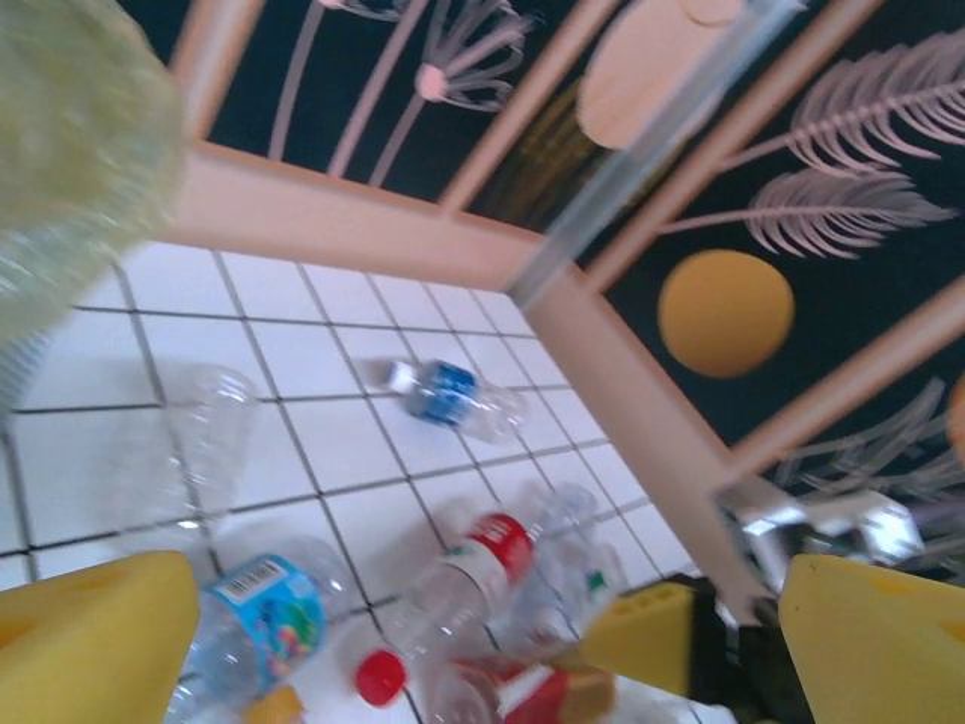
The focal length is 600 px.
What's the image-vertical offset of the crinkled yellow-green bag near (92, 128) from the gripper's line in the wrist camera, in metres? up by 0.055
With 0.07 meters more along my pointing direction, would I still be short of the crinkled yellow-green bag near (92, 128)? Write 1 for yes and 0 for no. 1
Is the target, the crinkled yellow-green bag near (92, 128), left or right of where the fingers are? left
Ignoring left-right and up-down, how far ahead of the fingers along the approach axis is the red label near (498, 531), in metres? 0.320
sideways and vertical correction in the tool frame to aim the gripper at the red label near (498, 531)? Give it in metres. right by 0.012, down by 0.277
